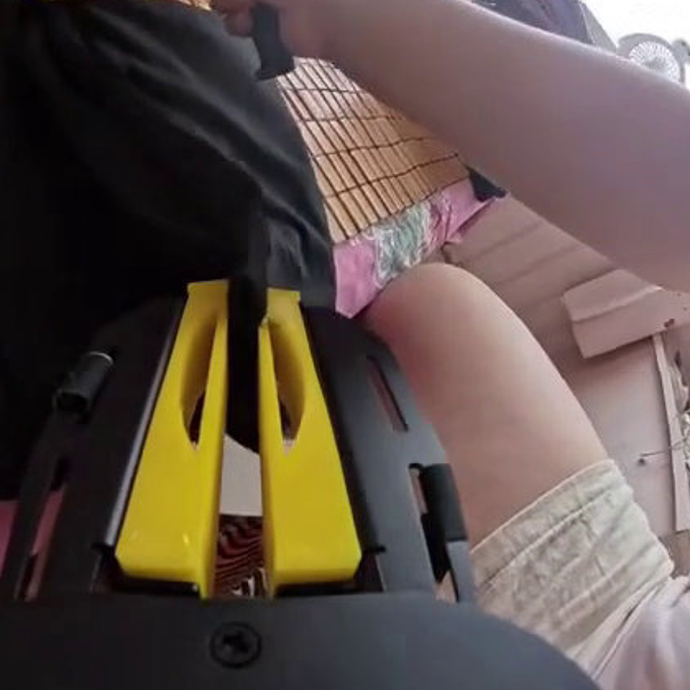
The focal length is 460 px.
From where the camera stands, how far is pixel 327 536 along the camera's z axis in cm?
7.0

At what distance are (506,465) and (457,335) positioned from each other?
12.5 centimetres

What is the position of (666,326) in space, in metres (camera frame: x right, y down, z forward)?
(1.143, -0.032, 1.454)

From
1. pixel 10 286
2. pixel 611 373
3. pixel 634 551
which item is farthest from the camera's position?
pixel 611 373

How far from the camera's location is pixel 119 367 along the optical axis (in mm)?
85

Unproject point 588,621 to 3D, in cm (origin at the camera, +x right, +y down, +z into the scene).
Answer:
(14.5, 15.9, 22.7)

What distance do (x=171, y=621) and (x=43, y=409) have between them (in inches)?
6.26

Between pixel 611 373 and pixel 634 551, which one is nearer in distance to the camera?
pixel 634 551

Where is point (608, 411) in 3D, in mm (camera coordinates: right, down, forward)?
(835, 223, 1360)

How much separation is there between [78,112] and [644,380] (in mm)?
1615

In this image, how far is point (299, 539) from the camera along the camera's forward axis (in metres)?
0.068

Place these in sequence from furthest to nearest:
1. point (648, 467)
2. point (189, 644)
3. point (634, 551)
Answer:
point (648, 467) → point (634, 551) → point (189, 644)

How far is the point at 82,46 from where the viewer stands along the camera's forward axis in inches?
8.06

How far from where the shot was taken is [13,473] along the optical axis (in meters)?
0.156

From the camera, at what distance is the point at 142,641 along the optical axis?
4.7 cm

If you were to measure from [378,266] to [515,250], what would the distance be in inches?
59.23

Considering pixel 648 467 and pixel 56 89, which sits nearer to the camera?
pixel 56 89

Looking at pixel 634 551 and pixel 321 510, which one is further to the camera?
pixel 634 551

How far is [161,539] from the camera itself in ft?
0.208

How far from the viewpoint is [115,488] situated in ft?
0.218

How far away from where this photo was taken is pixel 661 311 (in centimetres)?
144.4

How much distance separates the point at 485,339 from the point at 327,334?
1.023ft

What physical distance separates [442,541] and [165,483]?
4.6 centimetres
